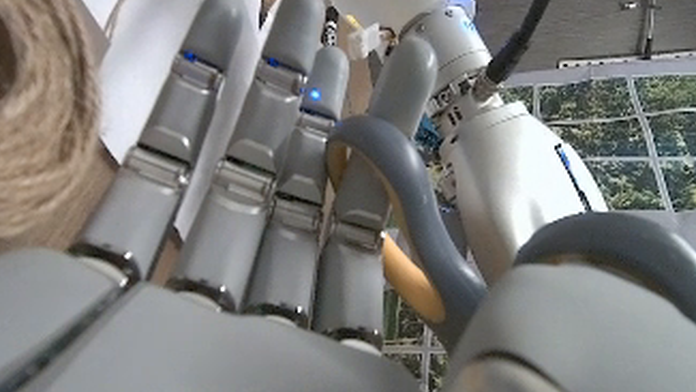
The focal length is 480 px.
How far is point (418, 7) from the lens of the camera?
0.316m

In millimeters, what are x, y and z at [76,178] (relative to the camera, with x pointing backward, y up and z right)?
(-106, 3, -61)

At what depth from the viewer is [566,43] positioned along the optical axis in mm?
2007

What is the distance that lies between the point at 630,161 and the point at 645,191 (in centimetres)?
7.9

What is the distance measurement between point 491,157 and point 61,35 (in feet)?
0.768

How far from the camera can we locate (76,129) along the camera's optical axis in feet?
0.352

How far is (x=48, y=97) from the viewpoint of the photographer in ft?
0.333

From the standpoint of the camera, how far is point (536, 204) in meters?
0.277

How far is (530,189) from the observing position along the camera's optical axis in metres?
0.279

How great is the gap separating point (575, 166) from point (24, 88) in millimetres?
290

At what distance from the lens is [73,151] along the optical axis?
0.344ft

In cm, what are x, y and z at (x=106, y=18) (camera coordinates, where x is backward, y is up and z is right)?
(-26.1, 8.9, -13.2)

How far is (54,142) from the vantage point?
0.340 ft

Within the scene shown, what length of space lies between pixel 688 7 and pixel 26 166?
7.713ft

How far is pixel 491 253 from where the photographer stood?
27.7 cm

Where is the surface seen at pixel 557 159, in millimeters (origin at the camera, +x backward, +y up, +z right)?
(-293, 21, 129)
